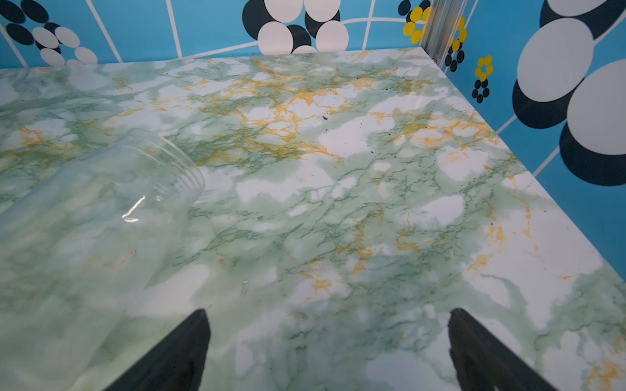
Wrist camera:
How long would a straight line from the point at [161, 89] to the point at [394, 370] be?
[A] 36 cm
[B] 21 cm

[A] 36 cm

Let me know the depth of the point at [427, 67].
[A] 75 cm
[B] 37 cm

[B] 37 cm

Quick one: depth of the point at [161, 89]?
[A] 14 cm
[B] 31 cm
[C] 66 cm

[B] 31 cm

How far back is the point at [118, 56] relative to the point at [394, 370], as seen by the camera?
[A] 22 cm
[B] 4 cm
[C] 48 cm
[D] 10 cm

[A] 22 cm

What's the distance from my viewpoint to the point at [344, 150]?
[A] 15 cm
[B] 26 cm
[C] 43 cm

[B] 26 cm

